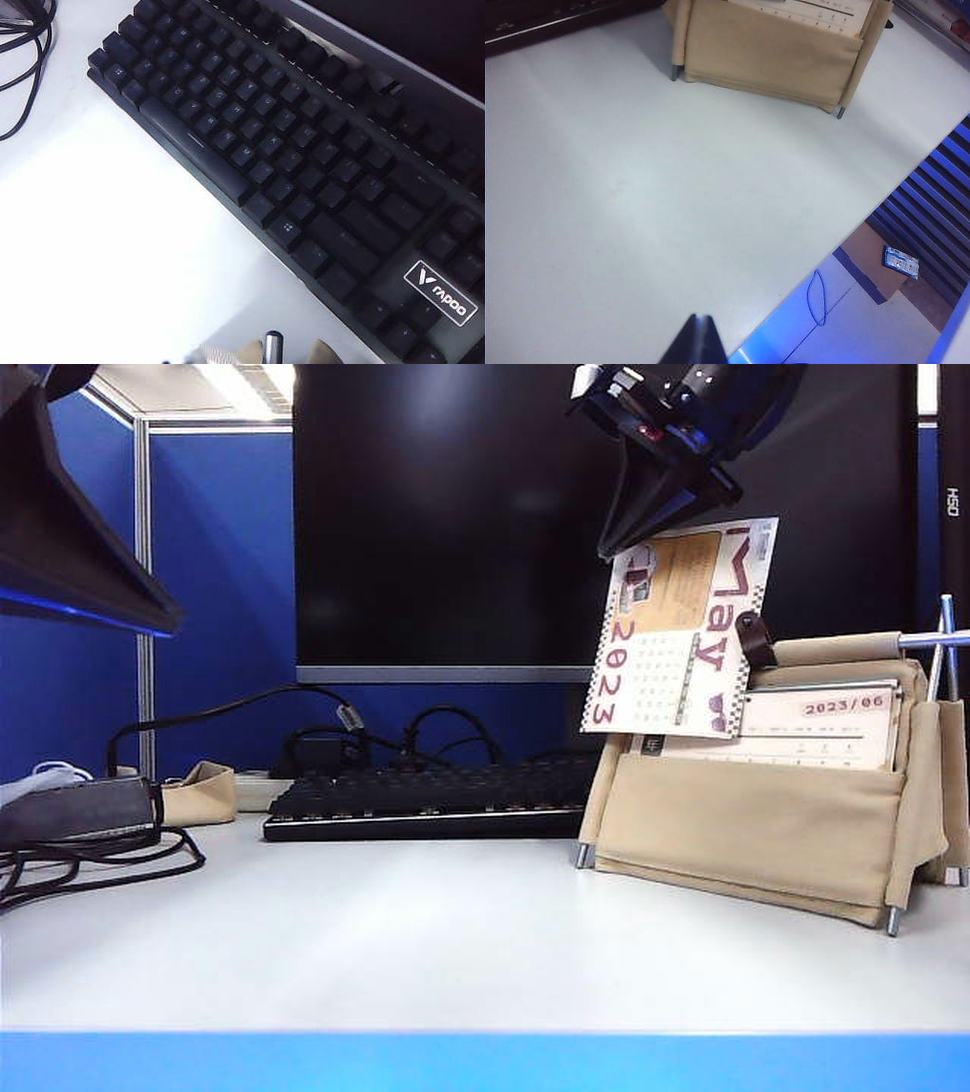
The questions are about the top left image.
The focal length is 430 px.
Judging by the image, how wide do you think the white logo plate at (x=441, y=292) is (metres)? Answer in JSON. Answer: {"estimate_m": 0.016}
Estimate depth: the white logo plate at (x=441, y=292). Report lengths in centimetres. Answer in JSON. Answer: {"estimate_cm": 26.1}
